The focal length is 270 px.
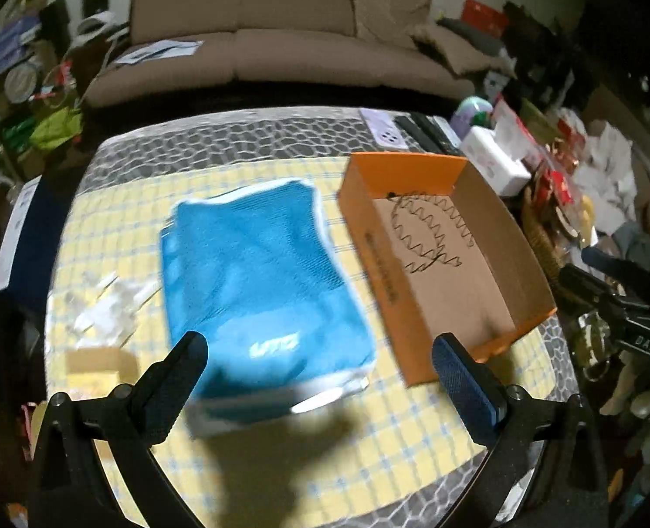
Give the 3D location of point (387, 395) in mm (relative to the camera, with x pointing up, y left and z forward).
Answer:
(-154, -73, 283)

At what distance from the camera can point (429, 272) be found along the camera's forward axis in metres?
0.381

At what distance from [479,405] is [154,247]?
382 millimetres

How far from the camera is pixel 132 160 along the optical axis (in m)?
0.384

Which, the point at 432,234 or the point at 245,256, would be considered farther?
the point at 432,234

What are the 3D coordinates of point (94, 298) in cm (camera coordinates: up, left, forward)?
(-4.8, 30.5, 25.8)

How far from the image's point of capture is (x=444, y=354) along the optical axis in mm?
96

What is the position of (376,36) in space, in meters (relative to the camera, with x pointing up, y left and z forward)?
(1.271, -0.300, 1.088)

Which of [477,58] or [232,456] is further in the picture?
[477,58]

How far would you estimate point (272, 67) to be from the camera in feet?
2.568

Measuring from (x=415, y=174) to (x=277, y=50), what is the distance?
0.844m

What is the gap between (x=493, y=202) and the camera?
1.250ft

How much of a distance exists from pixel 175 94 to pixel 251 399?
101.7 cm

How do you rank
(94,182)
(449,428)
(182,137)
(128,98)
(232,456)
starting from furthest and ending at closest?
1. (128,98)
2. (182,137)
3. (94,182)
4. (449,428)
5. (232,456)

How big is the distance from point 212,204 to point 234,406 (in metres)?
0.205

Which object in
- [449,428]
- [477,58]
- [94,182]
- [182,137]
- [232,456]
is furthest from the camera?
[477,58]

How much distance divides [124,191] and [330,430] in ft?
1.518

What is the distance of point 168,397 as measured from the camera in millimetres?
68

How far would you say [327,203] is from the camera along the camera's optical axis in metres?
0.408

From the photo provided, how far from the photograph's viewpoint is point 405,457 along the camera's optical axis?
0.244 metres

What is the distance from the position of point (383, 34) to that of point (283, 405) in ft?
5.575

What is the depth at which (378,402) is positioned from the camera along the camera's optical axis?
0.908 feet

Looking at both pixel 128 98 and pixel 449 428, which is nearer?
pixel 449 428
